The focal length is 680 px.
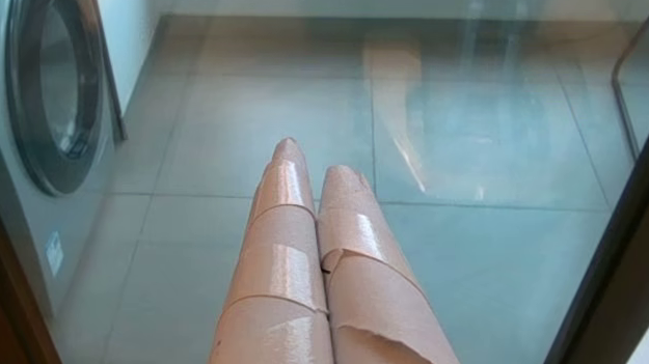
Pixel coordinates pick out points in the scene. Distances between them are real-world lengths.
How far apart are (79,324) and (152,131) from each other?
1.482ft

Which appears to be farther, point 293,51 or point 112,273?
point 112,273

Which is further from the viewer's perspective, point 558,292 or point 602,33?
point 558,292

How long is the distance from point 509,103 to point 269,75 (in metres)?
0.26

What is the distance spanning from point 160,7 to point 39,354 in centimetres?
73.4

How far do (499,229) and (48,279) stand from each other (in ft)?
2.24

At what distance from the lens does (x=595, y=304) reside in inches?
37.37

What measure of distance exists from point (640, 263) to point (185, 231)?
1.982 feet

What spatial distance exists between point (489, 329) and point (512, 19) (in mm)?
513

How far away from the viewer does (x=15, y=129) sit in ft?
2.80

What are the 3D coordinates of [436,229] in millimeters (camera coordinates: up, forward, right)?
(-66, 894, 144)

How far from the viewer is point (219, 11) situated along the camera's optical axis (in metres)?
0.72

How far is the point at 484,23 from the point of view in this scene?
2.289 ft

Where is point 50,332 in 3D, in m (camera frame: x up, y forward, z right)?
(-0.266, 1.120, -0.484)

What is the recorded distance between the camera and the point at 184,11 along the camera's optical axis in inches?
28.64

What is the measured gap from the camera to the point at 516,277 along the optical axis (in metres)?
0.94

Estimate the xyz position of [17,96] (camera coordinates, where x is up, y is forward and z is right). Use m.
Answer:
(0.107, 0.821, -0.387)

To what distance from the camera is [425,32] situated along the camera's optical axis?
711mm

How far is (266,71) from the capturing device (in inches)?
30.15

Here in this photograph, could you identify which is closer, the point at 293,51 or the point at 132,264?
the point at 293,51

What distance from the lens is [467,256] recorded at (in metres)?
0.93
